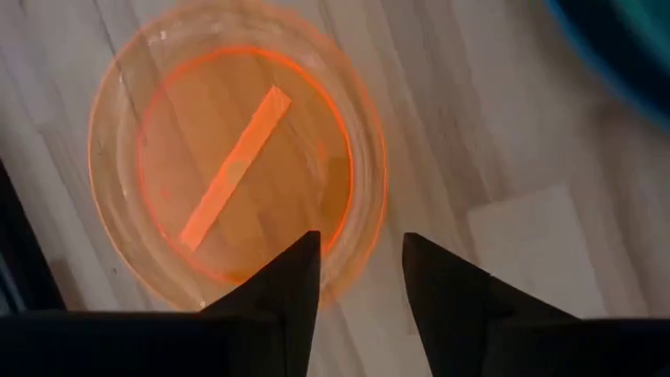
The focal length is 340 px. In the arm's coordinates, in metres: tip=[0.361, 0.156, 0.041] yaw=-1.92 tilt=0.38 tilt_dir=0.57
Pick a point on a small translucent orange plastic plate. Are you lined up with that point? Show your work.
Small translucent orange plastic plate: at (236, 165)
Spot straight below the gripper: (393, 220)
Offset right in the image ~ -0.078 m
Offset up in the image ~ 0.025 m
Image right, in the arm's axes = (cos(yaw), sin(yaw)) = (cos(-1.92), sin(-1.92)) = (-0.342, -0.940)
Image up, in the arm's axes = (-sin(yaw), cos(yaw)) = (0.940, -0.342)
Move = offset right * image right + offset up * image up = -0.078 * (-0.342, -0.940) + 0.025 * (0.940, -0.342) = (0.050, 0.065) m
New position = tip + move = (0.361, 0.156) + (0.050, 0.065) = (0.411, 0.221) m
Distance to move = sqrt(0.050**2 + 0.065**2) = 0.082 m
Lined up (within 0.02 m)? 0.082 >= 0.02, so no
